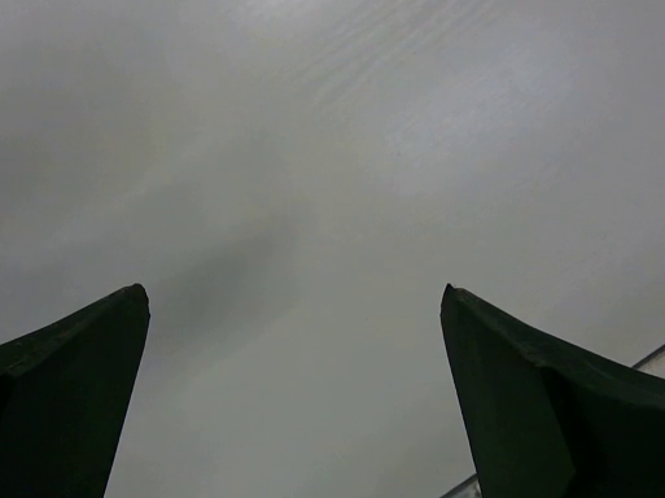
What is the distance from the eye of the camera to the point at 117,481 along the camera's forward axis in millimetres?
296

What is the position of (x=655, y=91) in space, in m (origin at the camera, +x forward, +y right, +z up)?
(0.288, 0.182, 0.089)

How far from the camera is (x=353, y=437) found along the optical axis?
1.093 ft

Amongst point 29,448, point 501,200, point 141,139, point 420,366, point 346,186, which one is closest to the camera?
point 29,448

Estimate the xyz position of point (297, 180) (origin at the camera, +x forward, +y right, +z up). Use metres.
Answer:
(0.253, -0.018, 0.034)

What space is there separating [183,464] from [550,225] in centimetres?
26.2

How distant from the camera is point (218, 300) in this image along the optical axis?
0.27 meters

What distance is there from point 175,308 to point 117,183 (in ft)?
0.23

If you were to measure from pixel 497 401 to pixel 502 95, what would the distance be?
0.652ft

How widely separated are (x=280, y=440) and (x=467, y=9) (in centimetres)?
26.4

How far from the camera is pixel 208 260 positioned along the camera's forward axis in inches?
10.11

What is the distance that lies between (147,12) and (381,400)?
0.25 meters

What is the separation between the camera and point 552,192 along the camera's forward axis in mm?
297

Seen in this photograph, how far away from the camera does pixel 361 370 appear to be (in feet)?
1.02

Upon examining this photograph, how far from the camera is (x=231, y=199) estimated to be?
0.813 feet

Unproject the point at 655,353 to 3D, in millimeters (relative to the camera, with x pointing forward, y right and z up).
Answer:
(381, 238, -77)

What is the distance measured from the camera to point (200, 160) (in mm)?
236

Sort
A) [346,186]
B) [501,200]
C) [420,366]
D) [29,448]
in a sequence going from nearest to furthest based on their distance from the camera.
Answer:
[29,448]
[346,186]
[501,200]
[420,366]

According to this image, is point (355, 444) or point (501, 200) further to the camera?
point (355, 444)

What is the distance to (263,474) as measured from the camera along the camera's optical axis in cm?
32.6

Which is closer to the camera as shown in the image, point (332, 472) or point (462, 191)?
point (462, 191)

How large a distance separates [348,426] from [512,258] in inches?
5.78

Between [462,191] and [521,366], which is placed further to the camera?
[462,191]
